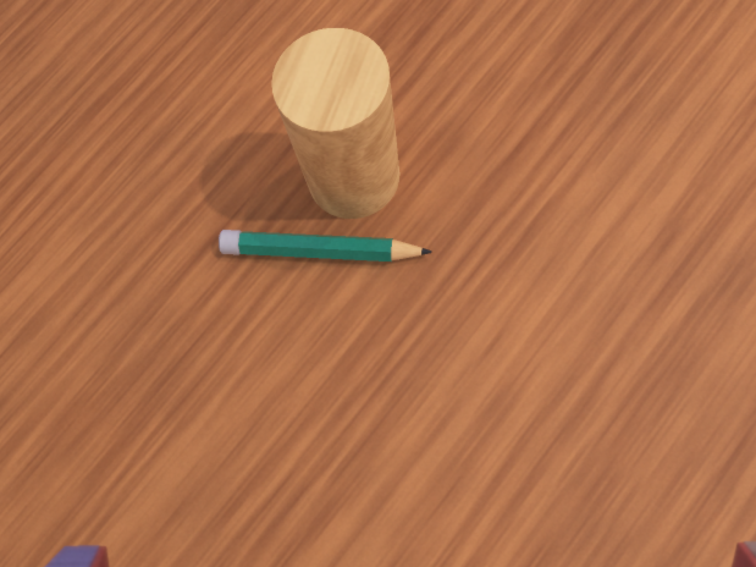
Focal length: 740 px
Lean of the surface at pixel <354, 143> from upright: 0°
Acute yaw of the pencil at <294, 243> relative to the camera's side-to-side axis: 5°
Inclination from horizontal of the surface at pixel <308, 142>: 90°
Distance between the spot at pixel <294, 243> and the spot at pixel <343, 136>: 7 cm
